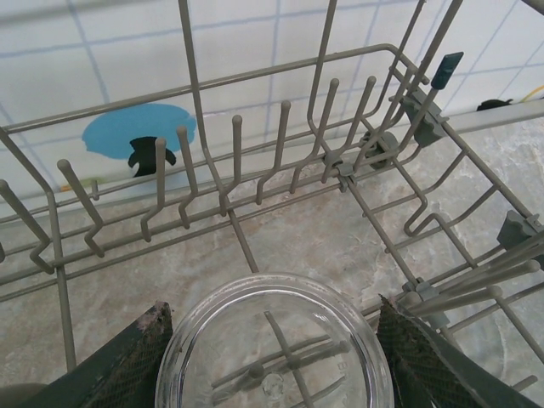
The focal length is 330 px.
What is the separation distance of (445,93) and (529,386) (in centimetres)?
27.3

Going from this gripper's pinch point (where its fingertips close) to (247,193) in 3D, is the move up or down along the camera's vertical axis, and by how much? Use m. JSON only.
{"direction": "up", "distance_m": 0.043}

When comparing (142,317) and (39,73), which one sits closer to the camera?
(142,317)

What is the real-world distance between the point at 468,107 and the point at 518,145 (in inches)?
2.98

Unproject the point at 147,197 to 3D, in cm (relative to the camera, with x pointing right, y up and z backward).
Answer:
(-10.4, 0.7, -28.0)

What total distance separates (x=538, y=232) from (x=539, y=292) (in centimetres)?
10.9

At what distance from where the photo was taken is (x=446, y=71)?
0.627 ft

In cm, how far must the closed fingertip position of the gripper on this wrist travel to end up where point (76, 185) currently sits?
10.9

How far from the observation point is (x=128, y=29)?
0.676 feet

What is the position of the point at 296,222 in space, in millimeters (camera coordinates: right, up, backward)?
(20, -13, -270)

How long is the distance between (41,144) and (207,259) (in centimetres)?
15.6

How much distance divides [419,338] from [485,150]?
319 mm

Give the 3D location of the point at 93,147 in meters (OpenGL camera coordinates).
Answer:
(-0.145, 0.048, -0.270)

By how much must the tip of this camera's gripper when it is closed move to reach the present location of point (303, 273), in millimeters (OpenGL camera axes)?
(23, -17, -151)

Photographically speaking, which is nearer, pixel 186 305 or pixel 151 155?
pixel 186 305

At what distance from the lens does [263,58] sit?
25.1cm

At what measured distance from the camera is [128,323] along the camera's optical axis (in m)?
0.221

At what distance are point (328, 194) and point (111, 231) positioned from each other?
17.7 cm

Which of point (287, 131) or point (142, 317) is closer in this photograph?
point (142, 317)

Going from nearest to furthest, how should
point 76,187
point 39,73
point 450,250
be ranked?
point 76,187
point 39,73
point 450,250

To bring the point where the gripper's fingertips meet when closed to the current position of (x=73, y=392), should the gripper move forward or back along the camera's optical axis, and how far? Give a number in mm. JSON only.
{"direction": "back", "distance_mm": 37}

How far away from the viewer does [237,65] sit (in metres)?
0.249

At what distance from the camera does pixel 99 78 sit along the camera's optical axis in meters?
0.226

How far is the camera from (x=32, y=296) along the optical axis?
0.741ft

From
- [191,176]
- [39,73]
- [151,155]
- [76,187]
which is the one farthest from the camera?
[151,155]

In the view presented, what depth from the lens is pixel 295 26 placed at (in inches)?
9.37

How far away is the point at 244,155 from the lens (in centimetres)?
29.6
